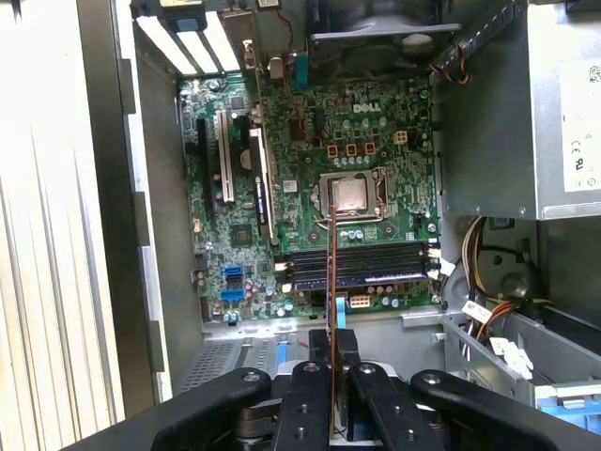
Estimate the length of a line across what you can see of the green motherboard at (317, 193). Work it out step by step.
Real size ≈ 24.3 cm
Edge pixels: (190, 202), (433, 185)
Size in the image = √((433 − 190)² + (202 − 185)²) = 244 px
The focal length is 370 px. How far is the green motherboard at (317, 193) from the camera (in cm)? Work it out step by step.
Depth = focal length × real size / size in the image = 370 × 24.3 / 244 = 36.8 cm
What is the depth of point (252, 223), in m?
0.371
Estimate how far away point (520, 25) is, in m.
0.227
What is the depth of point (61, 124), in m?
0.371
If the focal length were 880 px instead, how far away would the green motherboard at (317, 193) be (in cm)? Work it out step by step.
Depth = focal length × real size / size in the image = 880 × 24.3 / 244 = 87.6 cm
